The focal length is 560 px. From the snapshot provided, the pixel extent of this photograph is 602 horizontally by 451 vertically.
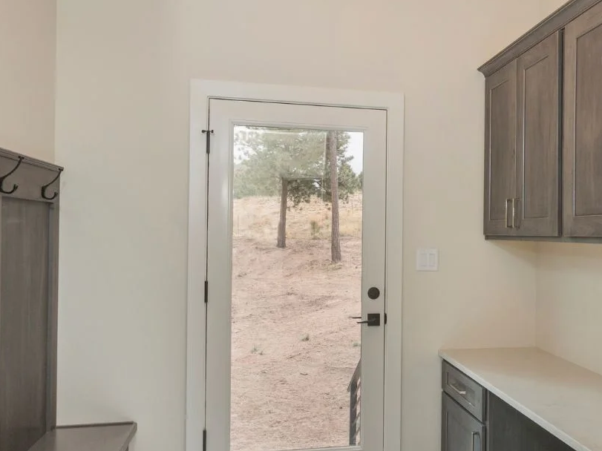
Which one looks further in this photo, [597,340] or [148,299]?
[148,299]

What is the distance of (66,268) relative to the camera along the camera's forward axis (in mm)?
2957

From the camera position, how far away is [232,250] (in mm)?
2994

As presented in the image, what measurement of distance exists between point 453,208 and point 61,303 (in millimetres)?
2061

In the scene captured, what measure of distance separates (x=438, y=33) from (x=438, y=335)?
67.0 inches

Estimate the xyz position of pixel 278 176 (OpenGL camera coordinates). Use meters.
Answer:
(-0.10, 0.26, -3.01)

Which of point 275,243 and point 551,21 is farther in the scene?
point 275,243

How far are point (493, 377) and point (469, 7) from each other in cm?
204

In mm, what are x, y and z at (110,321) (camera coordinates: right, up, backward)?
(-912, -475, -2967)

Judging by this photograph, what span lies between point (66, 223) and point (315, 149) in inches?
50.2

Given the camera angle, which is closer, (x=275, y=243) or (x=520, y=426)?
(x=520, y=426)

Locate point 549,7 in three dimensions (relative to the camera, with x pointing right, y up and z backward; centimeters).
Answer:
(141, 124, -299)

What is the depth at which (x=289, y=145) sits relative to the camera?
302 cm

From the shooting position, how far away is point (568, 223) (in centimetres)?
215

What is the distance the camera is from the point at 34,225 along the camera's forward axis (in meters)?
2.70

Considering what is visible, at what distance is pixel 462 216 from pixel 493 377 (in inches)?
38.1

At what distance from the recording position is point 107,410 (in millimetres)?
2959

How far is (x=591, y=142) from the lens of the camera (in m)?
1.99

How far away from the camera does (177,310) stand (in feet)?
9.78

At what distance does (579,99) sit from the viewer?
207cm

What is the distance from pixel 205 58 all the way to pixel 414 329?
5.96 ft
